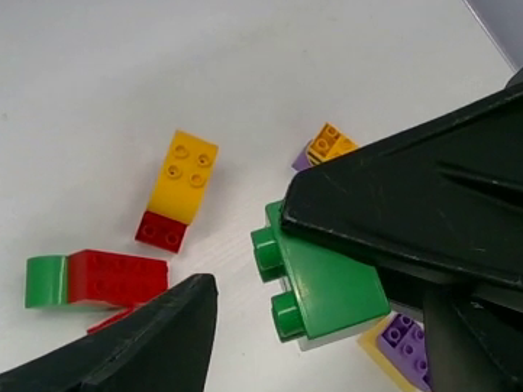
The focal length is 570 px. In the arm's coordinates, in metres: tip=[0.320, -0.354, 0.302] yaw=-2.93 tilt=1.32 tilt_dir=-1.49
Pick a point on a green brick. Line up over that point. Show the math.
Green brick: at (45, 279)
Going straight down, the gripper lands at: (316, 287)
Offset right in the image ≈ -0.074 m
Offset up in the image ≈ 0.060 m
Image right, in the arm's axes = (cos(yaw), sin(yaw)) = (cos(-2.93), sin(-2.93)) = (-0.978, -0.210)
Image up, in the arm's axes = (-sin(yaw), cos(yaw)) = (0.210, -0.978)
Move = offset right * image right + offset up * image up = -0.074 * (-0.978, -0.210) + 0.060 * (0.210, -0.978) = (0.085, -0.043) m
Target = tip + move = (0.320, -0.354) + (0.085, -0.043) = (0.405, -0.397) m
Length of the move = sqrt(0.085^2 + (-0.043)^2) = 0.095 m
Already lined up (within 0.02 m)? 0.095 >= 0.02, so no
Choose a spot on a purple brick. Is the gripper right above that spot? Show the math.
Purple brick: at (399, 343)
Going straight down, the gripper lands at: (316, 287)
Offset right in the image ≈ 0.171 m
Offset up in the image ≈ 0.042 m (as if seen from straight overhead; perspective puts the point's pixel below the landing spot)
Image right, in the arm's axes = (cos(yaw), sin(yaw)) = (cos(-2.93), sin(-2.93)) = (-0.978, -0.210)
Image up, in the arm's axes = (-sin(yaw), cos(yaw)) = (0.210, -0.978)
Move = offset right * image right + offset up * image up = 0.171 * (-0.978, -0.210) + 0.042 * (0.210, -0.978) = (-0.158, -0.077) m
Target = tip + move = (0.320, -0.354) + (-0.158, -0.077) = (0.162, -0.431) m
Length of the move = sqrt((-0.158)^2 + (-0.077)^2) = 0.176 m
Lined up (within 0.02 m)? 0.176 >= 0.02, so no
